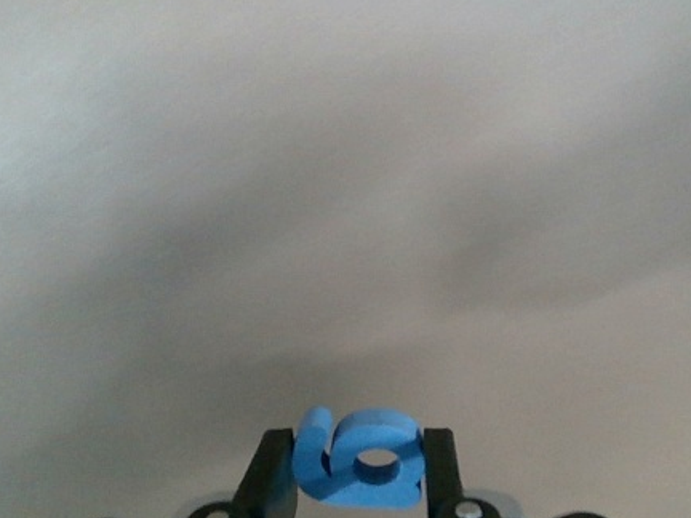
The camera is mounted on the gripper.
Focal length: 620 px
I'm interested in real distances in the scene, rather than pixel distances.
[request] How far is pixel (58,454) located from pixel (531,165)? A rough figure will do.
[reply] The direct distance between pixel (58,454) and pixel (531,165) works out to 9 inches.
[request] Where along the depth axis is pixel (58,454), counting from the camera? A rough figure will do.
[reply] The range from the camera to pixel (58,454) is 10 inches.
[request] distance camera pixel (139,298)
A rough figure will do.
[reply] Pixel (139,298) lies at roughly 9 inches from the camera.
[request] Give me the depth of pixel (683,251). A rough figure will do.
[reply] By my estimate, pixel (683,251) is 8 inches from the camera.
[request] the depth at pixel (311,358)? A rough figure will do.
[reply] Relative to the camera, pixel (311,358) sits at a depth of 9 inches.
